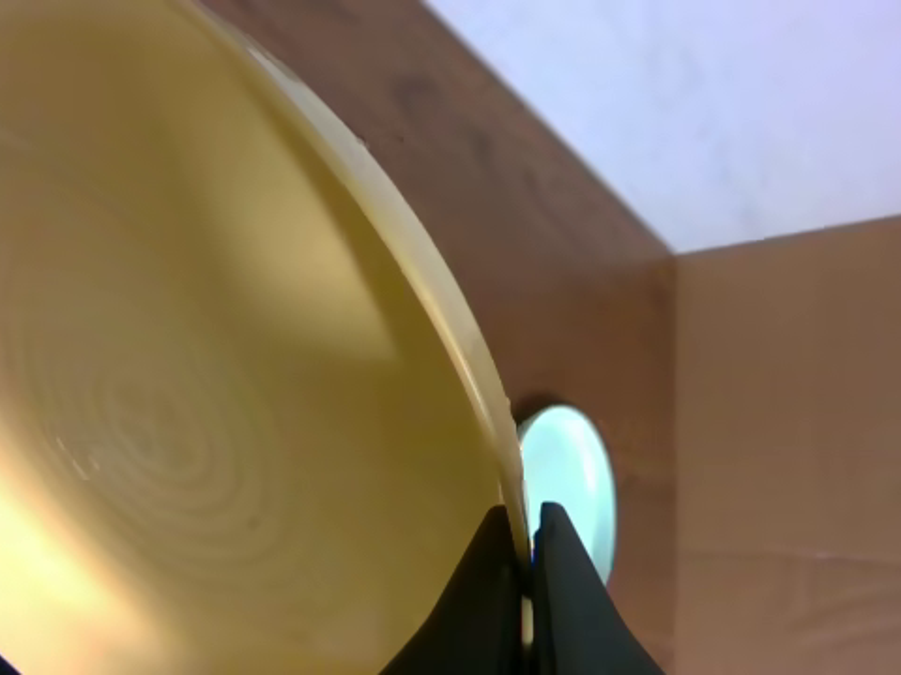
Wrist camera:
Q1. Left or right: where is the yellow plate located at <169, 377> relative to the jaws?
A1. Left

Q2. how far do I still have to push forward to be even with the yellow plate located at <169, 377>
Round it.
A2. Approximately 0.02 meters

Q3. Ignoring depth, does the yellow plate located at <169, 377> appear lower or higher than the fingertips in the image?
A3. Higher

